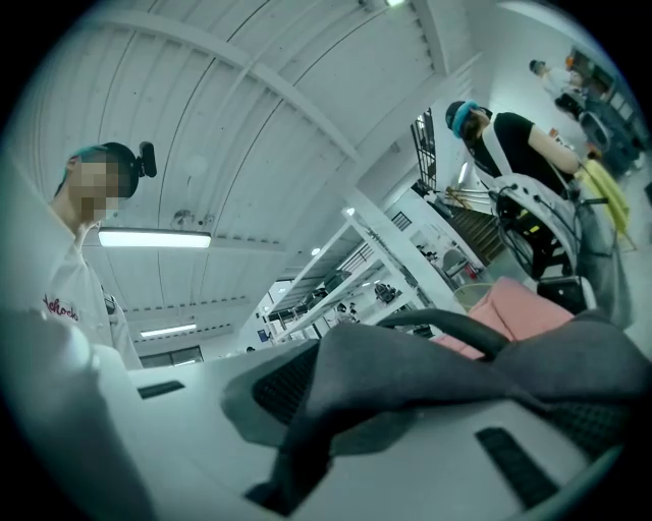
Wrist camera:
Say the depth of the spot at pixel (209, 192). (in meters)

Its depth is about 1.349 meters.

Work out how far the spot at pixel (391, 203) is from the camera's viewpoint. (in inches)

The camera is 296.3 inches from the spot at pixel (391, 203).

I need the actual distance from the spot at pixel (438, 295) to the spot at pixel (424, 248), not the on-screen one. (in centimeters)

Just about 586.1 centimeters.

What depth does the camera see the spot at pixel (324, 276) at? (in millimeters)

2257 millimeters from the camera.

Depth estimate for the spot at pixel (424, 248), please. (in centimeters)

613.7 centimeters from the camera.

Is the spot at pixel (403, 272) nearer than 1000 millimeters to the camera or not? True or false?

False

